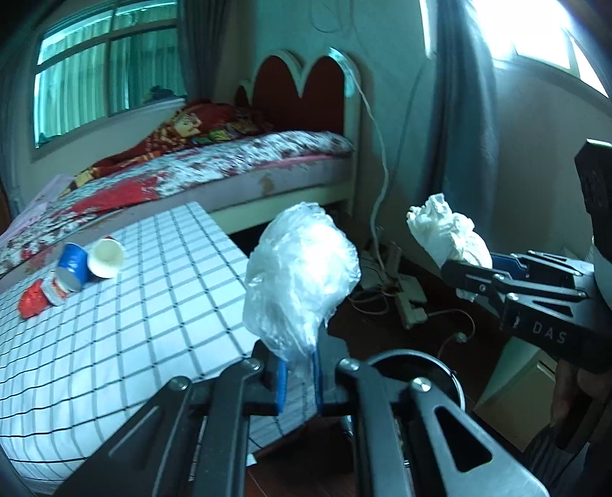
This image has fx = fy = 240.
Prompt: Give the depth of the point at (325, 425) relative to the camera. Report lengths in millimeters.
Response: 487 millimeters

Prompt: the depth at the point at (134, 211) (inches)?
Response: 20.9 inches

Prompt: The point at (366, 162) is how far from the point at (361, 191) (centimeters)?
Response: 14.1 centimeters

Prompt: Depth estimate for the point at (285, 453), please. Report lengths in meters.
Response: 0.427 meters

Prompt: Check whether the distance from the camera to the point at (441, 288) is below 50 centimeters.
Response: No

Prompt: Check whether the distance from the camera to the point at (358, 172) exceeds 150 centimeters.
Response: No

